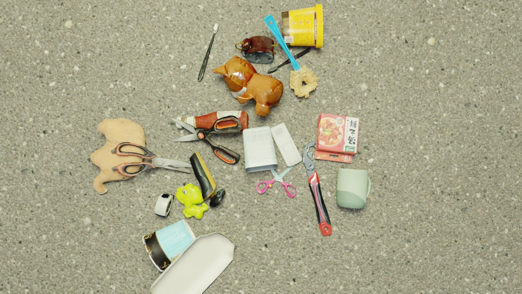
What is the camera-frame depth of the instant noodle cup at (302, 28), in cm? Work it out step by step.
Opposite edges: (317, 4), (317, 48)
Real span across the line of sight ≈ 12.5 cm
Apparent span = 48 - 4 = 44 px
Focal length ≈ 370 px
Depth = focal length · real span / apparent span = 370 · 12.5 / 44 = 105.1 cm
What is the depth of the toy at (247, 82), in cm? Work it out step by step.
Opposite edges: (220, 65), (277, 105)
Real span across the line of sight ≈ 19.7 cm
Apparent span = √((277 - 220)² + (105 - 65)²) = 70 px
Depth = focal length · real span / apparent span = 370 · 19.7 / 70 = 104.1 cm
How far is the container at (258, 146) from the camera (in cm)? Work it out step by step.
Opposite edges: (256, 127), (262, 170)
Real span across the line of sight ≈ 12.3 cm
Apparent span = √((262 - 256)² + (170 - 127)²) = 43 px
Depth = focal length · real span / apparent span = 370 · 12.3 / 43 = 105.8 cm
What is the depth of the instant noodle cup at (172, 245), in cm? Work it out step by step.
Opposite edges: (148, 255), (193, 233)
Real span across the line of sight ≈ 13.8 cm
Apparent span = √((193 - 148)² + (255 - 233)²) = 50 px
Depth = focal length · real span / apparent span = 370 · 13.8 / 50 = 102.1 cm
